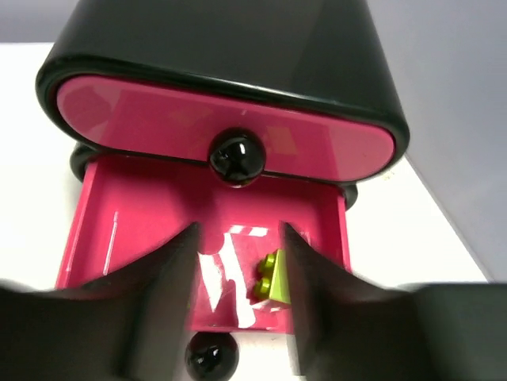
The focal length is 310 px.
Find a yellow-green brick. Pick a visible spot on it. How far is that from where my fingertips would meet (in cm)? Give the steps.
Where the fingertips would meet: at (240, 229), depth ≈ 14.9 cm
Yellow-green brick: at (276, 279), depth ≈ 19.9 cm
Ahead = object depth − fingertip depth = 19.9 − 14.9 = 5.0 cm
Right of the fingertips ≈ 2.1 cm
Down from the fingertips ≈ 3.7 cm
Straight-line distance = √(ahead² + right² + down²) = √(5.0² + 2.1² + 3.7²) = 6.6 cm
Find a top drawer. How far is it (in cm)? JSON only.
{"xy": [222, 128], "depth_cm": 16.2}
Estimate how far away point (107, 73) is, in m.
0.14
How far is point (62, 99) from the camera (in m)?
0.14
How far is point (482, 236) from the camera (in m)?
0.35
